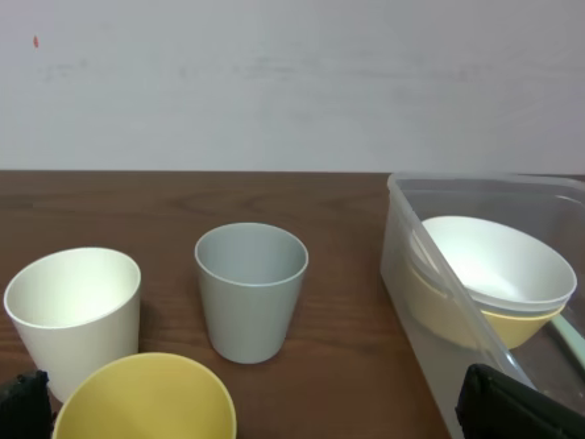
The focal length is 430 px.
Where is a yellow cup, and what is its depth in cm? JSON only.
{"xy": [145, 421], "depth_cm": 22.7}
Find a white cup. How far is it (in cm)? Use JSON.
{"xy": [73, 294], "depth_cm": 29.3}
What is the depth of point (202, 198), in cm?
53.7
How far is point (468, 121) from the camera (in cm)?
57.6
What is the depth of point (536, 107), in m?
0.569
